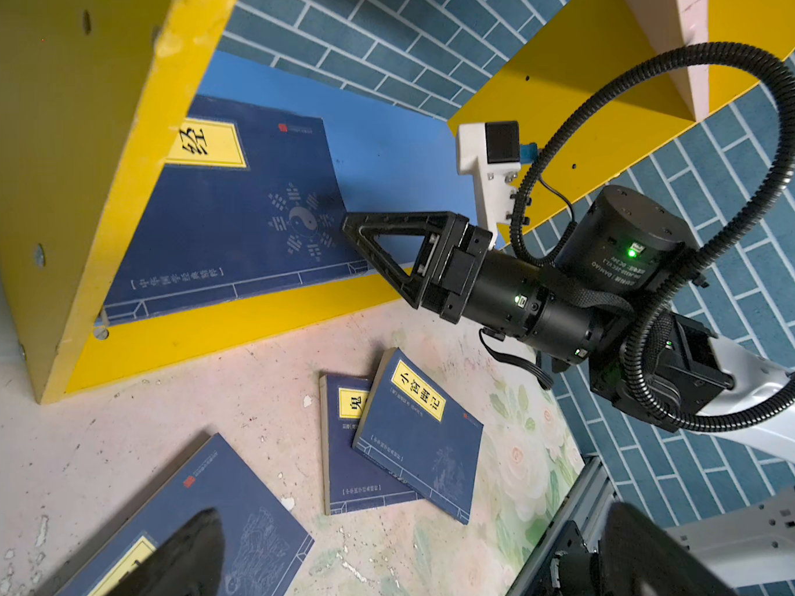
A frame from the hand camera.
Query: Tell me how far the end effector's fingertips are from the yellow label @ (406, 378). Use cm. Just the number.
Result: 39.9
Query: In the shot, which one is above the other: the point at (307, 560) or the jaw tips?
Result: the jaw tips
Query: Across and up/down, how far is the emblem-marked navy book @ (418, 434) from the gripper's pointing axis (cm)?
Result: right 1.2, down 26.7
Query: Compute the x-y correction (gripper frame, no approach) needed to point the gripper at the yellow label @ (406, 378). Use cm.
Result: left 0.2, down 21.8
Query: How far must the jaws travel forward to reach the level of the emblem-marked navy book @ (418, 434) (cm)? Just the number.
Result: 29.5
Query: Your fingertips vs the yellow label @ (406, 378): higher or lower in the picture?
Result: lower
